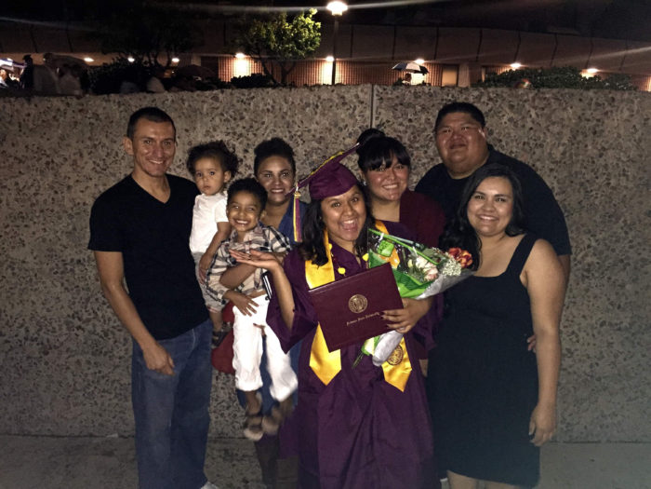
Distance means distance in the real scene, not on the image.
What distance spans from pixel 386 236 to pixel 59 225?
2733 mm

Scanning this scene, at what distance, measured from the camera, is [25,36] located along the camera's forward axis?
61.4 ft

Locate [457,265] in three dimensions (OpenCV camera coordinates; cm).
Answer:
(59, 10, 192)

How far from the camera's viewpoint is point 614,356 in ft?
11.2

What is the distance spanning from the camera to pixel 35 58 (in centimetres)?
1958

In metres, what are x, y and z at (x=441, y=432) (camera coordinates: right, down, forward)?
(0.62, 1.00, 2.29)

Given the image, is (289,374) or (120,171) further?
(120,171)

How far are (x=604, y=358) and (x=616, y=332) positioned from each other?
23 centimetres

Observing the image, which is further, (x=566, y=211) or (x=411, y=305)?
(x=566, y=211)

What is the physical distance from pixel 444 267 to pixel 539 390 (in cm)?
89

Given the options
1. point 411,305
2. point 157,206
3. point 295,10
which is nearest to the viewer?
point 411,305

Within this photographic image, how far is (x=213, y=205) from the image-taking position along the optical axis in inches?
106

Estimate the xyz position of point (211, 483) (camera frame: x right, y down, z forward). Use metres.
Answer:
(-0.80, 1.69, 3.04)

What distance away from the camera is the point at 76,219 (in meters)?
3.37

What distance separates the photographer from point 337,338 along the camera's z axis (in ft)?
6.30

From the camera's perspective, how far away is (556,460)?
3.33 meters

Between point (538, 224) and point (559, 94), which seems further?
point (559, 94)

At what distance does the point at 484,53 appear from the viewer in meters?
20.0

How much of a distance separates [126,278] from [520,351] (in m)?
2.19

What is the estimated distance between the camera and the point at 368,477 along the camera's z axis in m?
2.03

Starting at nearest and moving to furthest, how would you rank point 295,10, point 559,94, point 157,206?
point 157,206 < point 559,94 < point 295,10

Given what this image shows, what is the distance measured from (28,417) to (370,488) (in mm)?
3263

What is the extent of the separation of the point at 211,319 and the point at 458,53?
2059cm
